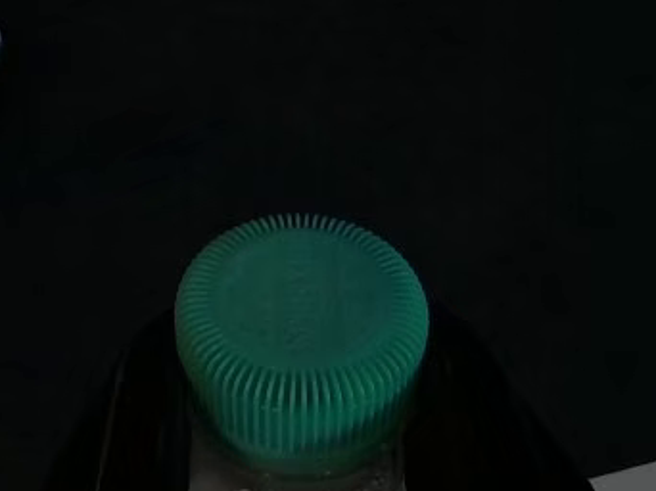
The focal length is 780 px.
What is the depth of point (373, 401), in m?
0.077
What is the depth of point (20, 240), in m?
0.618
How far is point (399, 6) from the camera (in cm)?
61.8
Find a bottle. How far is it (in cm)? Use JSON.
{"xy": [305, 369], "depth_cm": 7.7}
